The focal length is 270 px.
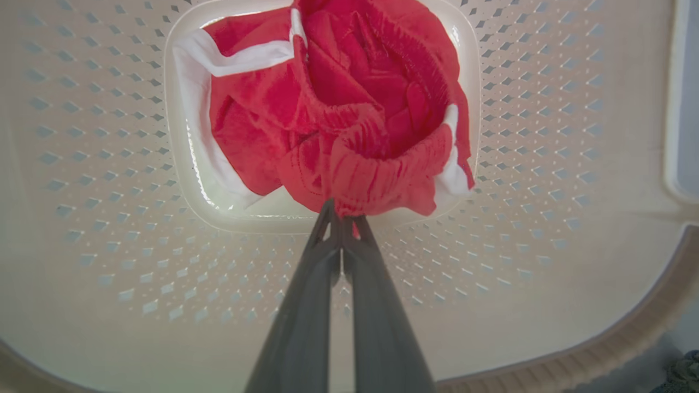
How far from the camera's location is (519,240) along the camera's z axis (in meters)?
0.18

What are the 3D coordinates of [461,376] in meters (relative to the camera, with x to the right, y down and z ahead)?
(0.048, 0.078, 0.110)

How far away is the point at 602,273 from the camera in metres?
0.13

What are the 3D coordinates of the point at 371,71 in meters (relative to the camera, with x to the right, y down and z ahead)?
(0.017, -0.086, 0.194)

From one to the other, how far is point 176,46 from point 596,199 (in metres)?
0.29

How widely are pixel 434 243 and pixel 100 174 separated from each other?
22.9 centimetres

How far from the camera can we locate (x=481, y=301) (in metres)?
0.15

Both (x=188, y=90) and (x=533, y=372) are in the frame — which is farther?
(x=188, y=90)

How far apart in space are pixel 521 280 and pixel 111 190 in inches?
9.76

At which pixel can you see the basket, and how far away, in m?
[98,164], 0.148 m

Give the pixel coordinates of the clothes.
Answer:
(350, 109)

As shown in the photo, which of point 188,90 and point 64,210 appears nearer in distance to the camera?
point 64,210

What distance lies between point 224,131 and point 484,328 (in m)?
0.21

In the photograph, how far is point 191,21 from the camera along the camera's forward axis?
19.3cm

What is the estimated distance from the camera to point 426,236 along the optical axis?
0.23 meters

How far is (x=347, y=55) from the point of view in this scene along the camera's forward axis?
19.3 cm

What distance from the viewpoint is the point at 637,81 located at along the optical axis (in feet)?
0.41

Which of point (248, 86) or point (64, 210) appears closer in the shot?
point (64, 210)

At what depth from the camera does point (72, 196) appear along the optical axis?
0.437ft
